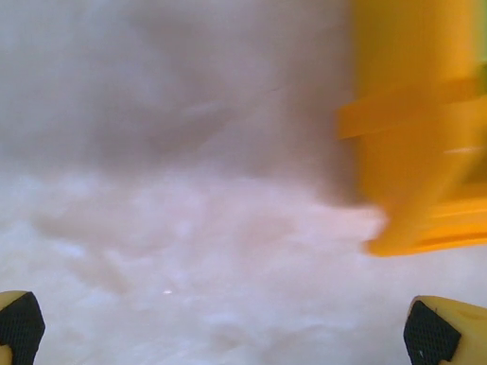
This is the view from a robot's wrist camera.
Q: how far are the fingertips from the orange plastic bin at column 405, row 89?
3.5in
